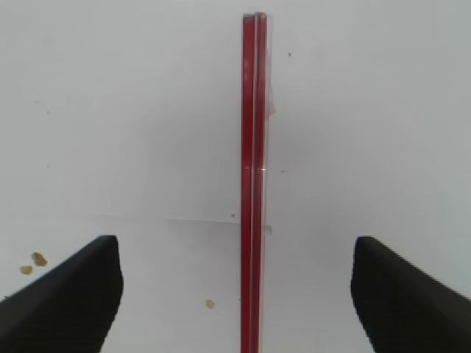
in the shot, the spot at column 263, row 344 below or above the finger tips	below
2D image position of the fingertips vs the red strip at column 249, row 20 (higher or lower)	lower
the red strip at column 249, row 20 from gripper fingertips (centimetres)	10.3
